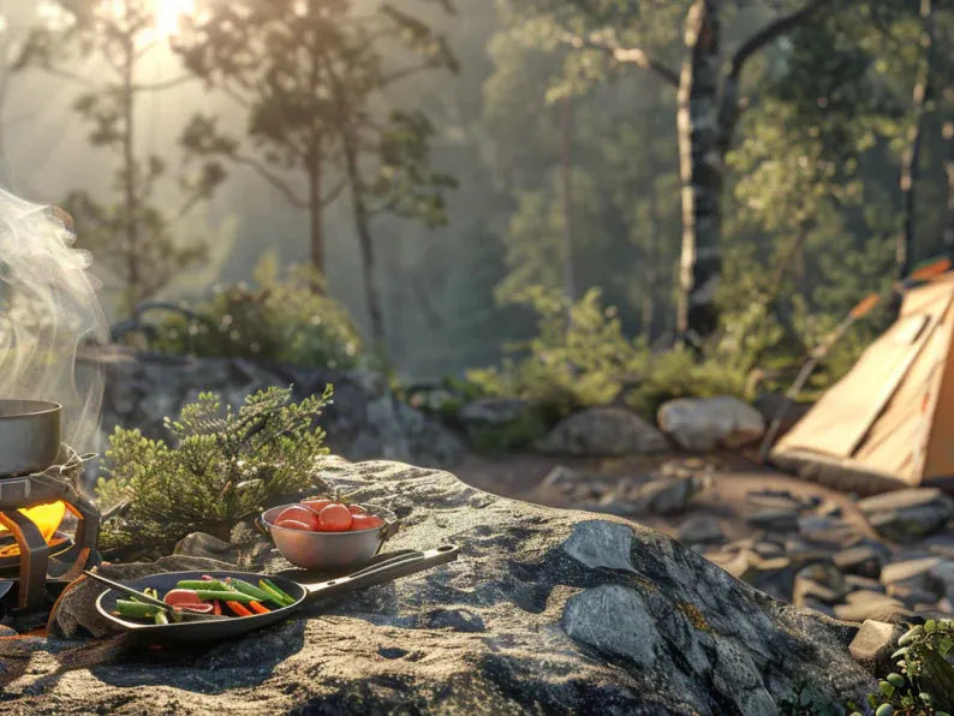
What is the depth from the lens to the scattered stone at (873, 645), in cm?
353.5
